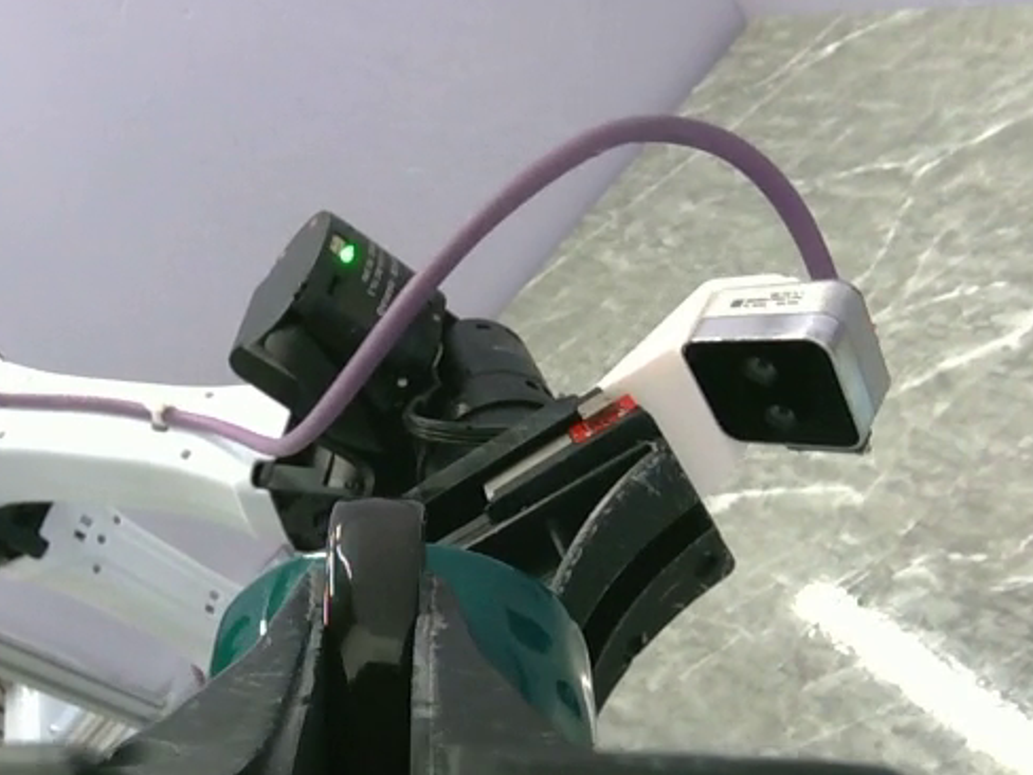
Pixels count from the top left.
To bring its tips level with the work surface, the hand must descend 0.389 metres.
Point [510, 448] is 0.329 metres above the work surface.
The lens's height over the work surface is 0.479 metres.
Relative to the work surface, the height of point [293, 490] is 0.313 metres.
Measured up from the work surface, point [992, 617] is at 0.000 metres.
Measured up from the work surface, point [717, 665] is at 0.000 metres.
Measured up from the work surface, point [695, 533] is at 0.285 metres.
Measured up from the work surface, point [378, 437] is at 0.316 metres.
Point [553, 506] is 0.319 metres above the work surface.
